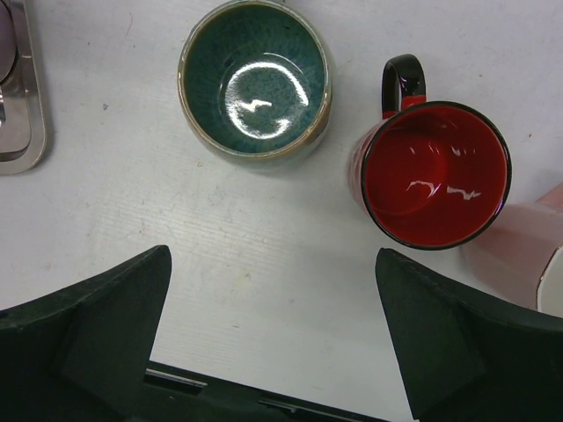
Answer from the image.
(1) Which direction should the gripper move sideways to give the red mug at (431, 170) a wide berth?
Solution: Left.
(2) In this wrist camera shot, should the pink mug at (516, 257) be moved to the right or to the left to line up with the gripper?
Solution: Left.
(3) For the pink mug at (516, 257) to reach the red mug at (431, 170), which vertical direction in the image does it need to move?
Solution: Up.
